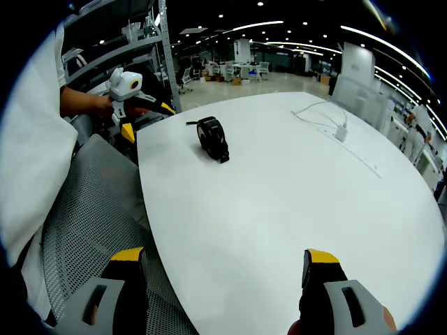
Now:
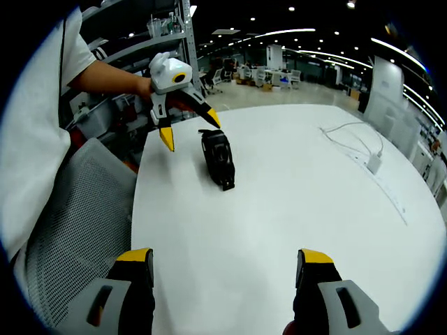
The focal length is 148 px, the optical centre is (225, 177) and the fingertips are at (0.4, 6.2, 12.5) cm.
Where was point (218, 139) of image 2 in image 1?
[213, 122]
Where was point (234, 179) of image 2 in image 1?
[229, 153]
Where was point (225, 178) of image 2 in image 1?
[220, 153]
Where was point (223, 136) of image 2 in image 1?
[216, 120]
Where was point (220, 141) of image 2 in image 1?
[214, 124]
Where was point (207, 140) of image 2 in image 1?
[203, 124]
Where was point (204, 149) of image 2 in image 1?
[200, 132]
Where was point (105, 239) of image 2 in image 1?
[117, 224]
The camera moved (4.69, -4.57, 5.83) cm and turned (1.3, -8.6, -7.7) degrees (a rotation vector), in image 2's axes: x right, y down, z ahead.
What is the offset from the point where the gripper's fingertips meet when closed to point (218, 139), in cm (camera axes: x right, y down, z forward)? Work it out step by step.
Match in image 1: (213, 122)
Lens distortion: small
Without the rotation = (213, 122) rotated by (-1.3, 8.6, 7.7) degrees = (242, 126)
Shift in x = 242 − 218 = 24 px
Pixels from centre = 242 − 225 = 17 px
Depth = (focal length × move right − pixels from centre × move ahead) / shift = (148 × 4.69 − 17 × 5.83) / 24 = (694.12 − 99.11) / 24 = 595.01 / 24 = 24.8 cm
Right of the camera ≈ -1.1 cm
Down from the camera ≈ -6.5 cm
From the fingertips = (right, down, depth) − fingertips = (-1.1, -6.5, 24.8) − (0.4, 6.2, 12.5) = (-1.5, -12.7, 12.3) cm
Would closing now pinch that exact spot? no
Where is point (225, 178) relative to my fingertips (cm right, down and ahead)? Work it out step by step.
Match in image 1: (220, 153)
Lens distortion: small
Without the rotation = (220, 153) rotated by (-1.3, 8.6, 7.7) degrees = (245, 157)
Shift in y = 157 − 178 = -21 px
Pixels from centre = 157 − 177 = -20 px
Depth = (focal length × move down − pixels from centre × move ahead) / shift = (148 × (-4.57) − (-20) × 5.83) / (-21) = (-676.36 − (-116.6)) / (-21) = -559.76 / (-21) = 26.7 cm
Right of the camera = (x − centre x) × depth / focal length = (225 − 225) × 26.7 / 148 = 0.0 cm
Down from the camera = (y − centre y) × depth / focal length = (178 − 177) × 26.7 / 148 = 0.2 cm
From the fingertips = (right, down, depth) − fingertips = (0.0, 0.2, 26.7) − (0.4, 6.2, 12.5) = (-0.4, -6.0, 14.2) cm
Would closing now pinch that exact spot? no
